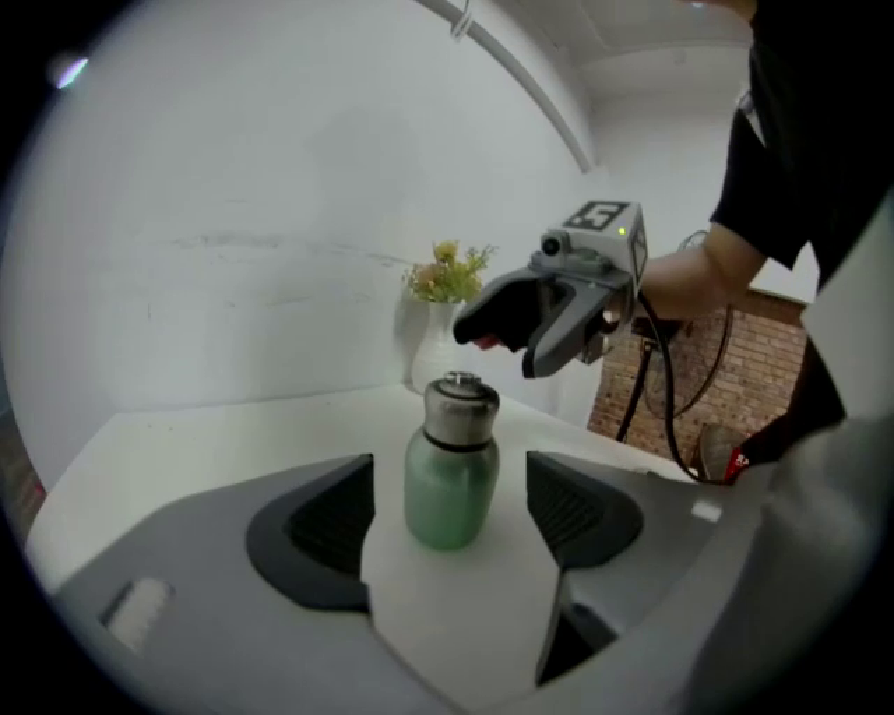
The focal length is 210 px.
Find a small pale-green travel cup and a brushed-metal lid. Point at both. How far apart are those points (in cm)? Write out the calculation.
Small pale-green travel cup: at (451, 489), depth ~ 12.0 cm
Brushed-metal lid: at (460, 409), depth ~ 11.9 cm
Offset in the image plane ~ 5.3 cm
Depth offset = 12.0 - 11.9 = 0.1 cm
Total distance = sqrt(offset in the image plane**2 + depth offset**2) = sqrt(5.3**2 + 0.1**2) = 5.3 cm
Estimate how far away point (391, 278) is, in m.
0.436
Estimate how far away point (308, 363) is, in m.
0.365
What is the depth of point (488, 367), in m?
0.738
